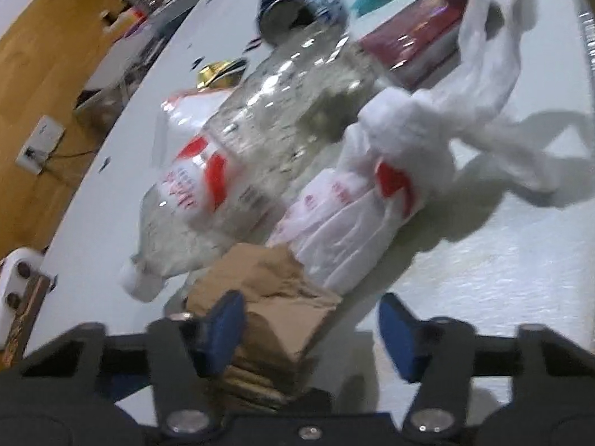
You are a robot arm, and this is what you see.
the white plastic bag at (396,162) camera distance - 7.3 inches
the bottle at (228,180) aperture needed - 2.7 inches
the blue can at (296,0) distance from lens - 13.5 inches
